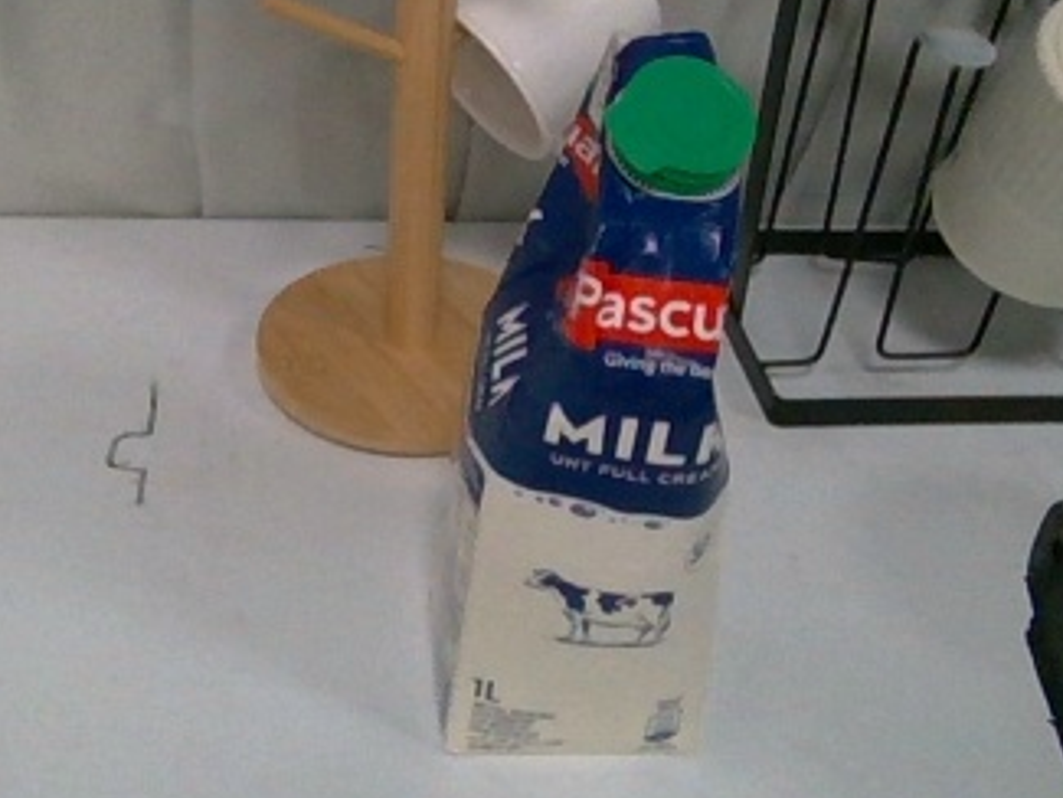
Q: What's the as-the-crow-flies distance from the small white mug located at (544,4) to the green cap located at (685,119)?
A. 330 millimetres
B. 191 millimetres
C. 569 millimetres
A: B
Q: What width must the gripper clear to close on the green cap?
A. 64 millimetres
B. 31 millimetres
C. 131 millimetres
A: B
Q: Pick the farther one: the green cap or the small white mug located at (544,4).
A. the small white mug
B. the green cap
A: A
